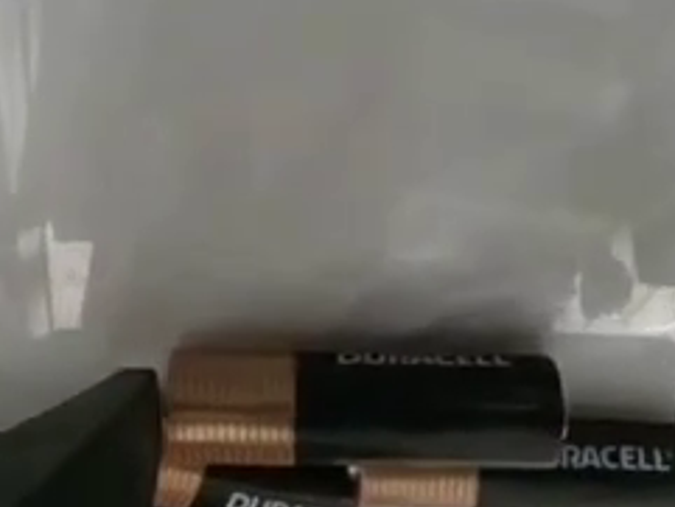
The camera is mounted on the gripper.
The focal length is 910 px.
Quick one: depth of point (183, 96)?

7.9 centimetres

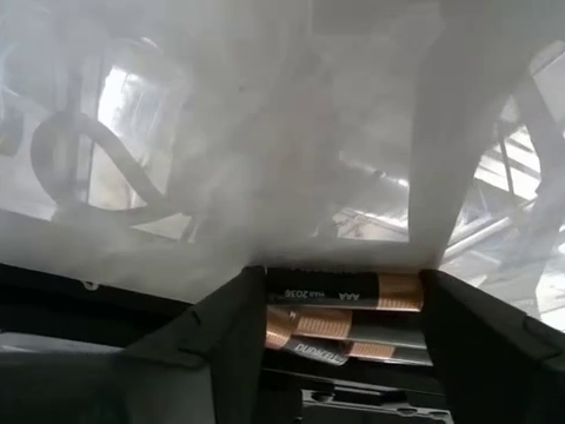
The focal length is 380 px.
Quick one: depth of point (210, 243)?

9.2 centimetres

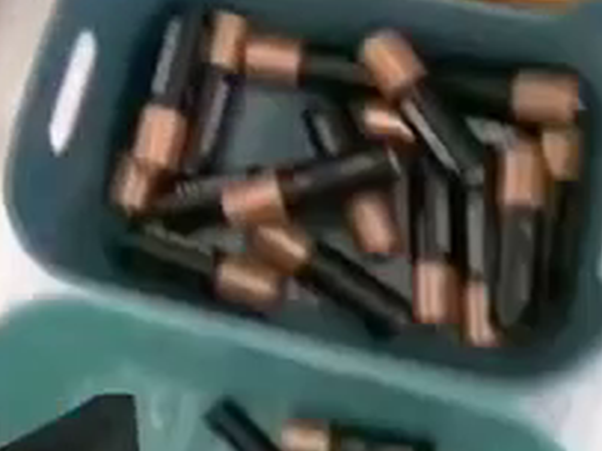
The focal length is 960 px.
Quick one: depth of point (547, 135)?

27.2 centimetres

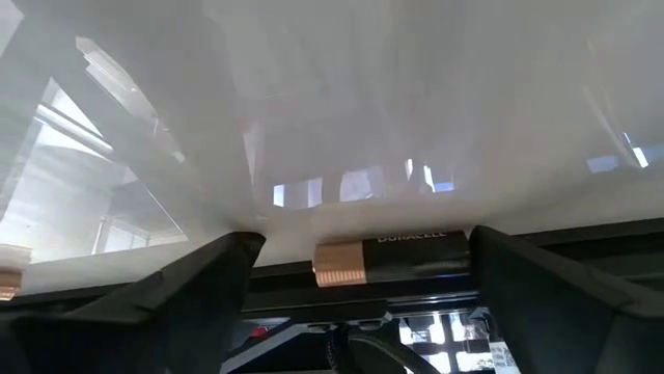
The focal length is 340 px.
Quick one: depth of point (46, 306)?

17.6 centimetres

